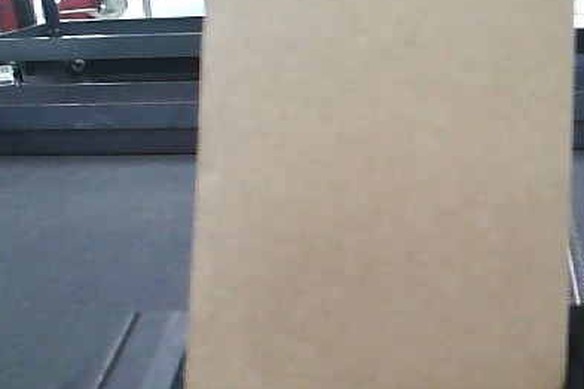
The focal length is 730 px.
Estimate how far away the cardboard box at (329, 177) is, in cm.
9.2
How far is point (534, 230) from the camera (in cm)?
9.1
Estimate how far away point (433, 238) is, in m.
0.091
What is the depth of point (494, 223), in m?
0.091
